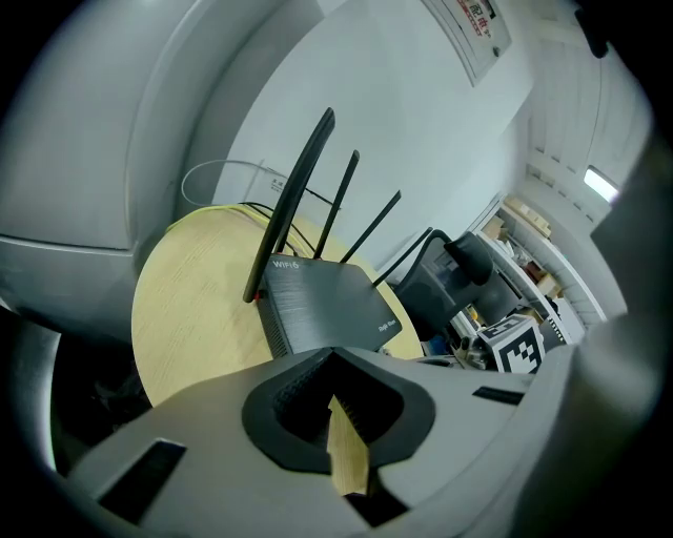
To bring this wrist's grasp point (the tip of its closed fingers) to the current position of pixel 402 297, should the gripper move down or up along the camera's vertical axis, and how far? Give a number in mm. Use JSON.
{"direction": "down", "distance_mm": 132}

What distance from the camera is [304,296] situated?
198 mm

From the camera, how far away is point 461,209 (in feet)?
2.927

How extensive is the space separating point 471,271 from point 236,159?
1214 millimetres

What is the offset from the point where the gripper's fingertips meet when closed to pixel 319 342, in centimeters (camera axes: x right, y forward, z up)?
(-2.4, 5.3, -2.8)

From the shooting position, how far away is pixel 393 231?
0.787m

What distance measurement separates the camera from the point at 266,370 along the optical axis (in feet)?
0.235

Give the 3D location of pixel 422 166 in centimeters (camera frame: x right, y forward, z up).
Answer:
(37.5, 56.0, 43.1)

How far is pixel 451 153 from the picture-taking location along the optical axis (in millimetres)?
546

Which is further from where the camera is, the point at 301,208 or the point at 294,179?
the point at 301,208

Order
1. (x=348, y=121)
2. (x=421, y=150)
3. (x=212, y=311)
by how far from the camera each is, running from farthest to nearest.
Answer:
1. (x=421, y=150)
2. (x=348, y=121)
3. (x=212, y=311)

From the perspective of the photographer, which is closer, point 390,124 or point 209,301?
point 209,301

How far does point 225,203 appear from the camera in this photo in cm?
42.0

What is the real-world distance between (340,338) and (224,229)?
0.867 ft

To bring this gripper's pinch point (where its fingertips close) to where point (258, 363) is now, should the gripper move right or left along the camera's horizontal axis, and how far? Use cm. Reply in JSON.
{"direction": "left", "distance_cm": 8.9}

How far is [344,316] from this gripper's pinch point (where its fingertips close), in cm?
11.0

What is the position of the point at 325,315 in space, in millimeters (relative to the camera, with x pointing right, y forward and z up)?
(-11, 197, -62)

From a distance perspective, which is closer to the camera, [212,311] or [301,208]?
[212,311]

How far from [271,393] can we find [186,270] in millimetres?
196

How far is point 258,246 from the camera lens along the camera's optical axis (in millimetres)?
277

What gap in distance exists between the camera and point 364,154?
1.523ft

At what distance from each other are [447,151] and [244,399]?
3.054 feet

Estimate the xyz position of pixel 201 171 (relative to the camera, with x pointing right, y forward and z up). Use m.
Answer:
(-0.374, 0.328, 0.270)

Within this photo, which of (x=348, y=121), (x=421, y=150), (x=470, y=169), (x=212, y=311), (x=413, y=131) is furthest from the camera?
(x=470, y=169)

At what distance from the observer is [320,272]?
259 millimetres

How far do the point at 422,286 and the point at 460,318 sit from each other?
0.607 m

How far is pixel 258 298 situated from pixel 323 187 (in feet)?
1.458
